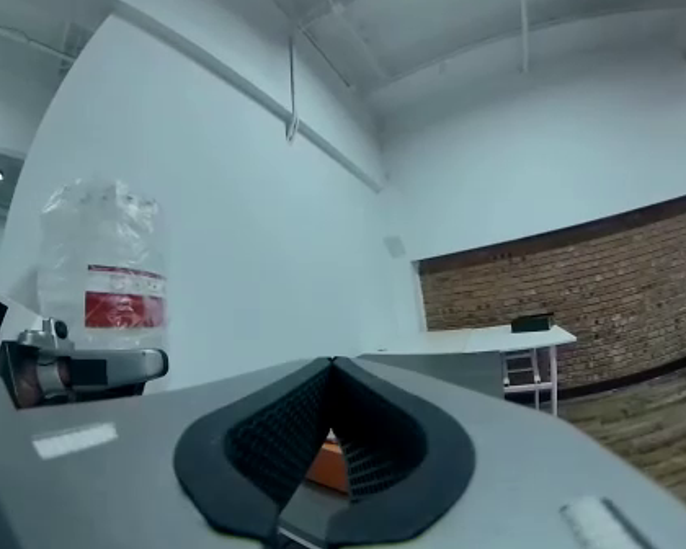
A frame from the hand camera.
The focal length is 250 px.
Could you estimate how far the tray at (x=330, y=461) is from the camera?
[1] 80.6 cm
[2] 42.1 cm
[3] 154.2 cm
2
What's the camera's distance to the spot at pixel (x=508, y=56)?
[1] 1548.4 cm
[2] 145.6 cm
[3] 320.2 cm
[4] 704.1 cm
2
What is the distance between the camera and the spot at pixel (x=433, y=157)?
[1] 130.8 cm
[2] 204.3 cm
2
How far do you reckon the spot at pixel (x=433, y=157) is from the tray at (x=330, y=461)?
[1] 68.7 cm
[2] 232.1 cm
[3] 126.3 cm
2
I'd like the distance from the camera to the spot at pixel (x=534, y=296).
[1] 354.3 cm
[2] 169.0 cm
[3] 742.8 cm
2
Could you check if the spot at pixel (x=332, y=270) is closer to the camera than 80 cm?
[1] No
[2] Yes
1
